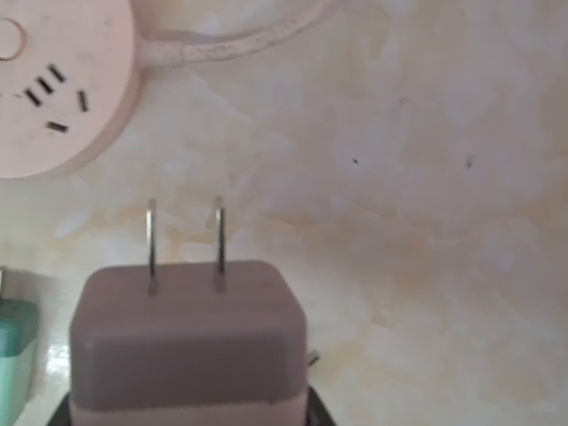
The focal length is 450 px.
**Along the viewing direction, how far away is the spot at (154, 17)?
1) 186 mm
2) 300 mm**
1

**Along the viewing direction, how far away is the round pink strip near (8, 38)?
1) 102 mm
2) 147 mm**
2

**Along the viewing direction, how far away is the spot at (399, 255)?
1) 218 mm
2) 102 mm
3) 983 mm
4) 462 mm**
1

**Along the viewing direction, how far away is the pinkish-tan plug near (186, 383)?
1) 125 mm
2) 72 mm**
2

